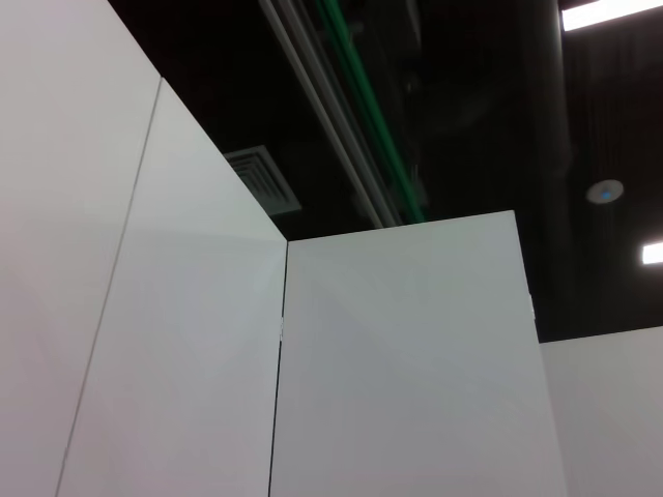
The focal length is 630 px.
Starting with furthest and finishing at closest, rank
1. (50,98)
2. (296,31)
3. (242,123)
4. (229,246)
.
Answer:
(242,123)
(296,31)
(229,246)
(50,98)

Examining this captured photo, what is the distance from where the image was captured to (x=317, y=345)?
1.033m

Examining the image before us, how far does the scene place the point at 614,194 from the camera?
4466mm

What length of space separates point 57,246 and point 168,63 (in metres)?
2.426

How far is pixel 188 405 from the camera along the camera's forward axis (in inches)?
29.03

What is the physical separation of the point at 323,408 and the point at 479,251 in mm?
368

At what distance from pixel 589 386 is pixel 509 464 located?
77.4cm

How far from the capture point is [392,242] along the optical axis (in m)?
1.118

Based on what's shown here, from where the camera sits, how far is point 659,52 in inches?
131.95

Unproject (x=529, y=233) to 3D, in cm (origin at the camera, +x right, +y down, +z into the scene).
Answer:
(150.5, -13.3, 466.2)

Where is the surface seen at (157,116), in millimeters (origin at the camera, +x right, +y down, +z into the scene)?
(-211, -171, 802)

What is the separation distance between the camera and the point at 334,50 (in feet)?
8.777

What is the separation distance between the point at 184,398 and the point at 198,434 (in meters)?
0.049

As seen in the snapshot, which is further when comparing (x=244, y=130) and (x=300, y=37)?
(x=244, y=130)

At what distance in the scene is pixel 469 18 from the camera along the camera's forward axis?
9.760ft

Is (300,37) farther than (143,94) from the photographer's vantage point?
Yes

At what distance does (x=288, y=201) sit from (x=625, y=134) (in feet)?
6.928

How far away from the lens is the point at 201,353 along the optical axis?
0.791 m

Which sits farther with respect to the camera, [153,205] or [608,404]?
[608,404]

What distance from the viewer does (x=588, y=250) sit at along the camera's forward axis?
16.654 ft

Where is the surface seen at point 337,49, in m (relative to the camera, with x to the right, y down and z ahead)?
(0.051, -0.853, 2.665)

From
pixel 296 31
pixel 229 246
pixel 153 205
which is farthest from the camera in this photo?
pixel 296 31

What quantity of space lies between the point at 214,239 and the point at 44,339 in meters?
0.374
